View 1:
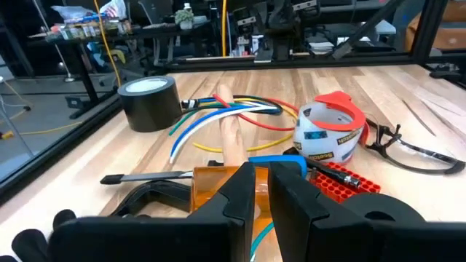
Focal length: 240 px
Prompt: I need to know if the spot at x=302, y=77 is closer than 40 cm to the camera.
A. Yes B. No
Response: B

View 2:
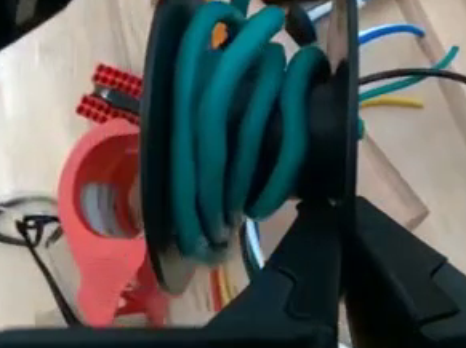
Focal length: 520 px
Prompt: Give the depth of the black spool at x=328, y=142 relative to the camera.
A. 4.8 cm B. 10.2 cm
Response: B

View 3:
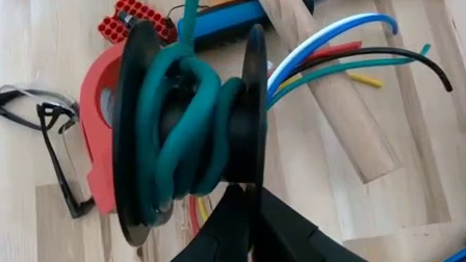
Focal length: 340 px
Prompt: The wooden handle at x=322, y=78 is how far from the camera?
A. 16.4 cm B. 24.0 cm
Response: B

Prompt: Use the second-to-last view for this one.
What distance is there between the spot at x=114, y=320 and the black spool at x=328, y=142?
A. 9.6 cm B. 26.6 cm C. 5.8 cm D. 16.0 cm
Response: B

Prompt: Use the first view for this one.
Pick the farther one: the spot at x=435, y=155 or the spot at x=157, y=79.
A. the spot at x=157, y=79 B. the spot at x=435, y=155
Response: A

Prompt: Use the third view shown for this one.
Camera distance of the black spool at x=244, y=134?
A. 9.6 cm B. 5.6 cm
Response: A

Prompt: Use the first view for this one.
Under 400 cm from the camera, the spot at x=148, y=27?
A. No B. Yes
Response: B

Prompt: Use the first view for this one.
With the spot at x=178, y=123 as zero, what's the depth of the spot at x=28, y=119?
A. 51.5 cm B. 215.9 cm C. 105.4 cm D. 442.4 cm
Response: B

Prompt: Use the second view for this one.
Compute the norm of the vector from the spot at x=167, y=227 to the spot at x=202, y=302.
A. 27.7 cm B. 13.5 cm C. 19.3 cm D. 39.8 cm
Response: A

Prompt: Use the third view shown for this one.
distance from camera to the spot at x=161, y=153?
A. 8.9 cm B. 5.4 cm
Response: A

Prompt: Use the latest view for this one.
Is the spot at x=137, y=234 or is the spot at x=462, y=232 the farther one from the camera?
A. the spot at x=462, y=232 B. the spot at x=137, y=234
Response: A

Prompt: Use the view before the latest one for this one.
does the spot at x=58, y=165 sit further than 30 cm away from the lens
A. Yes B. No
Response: A

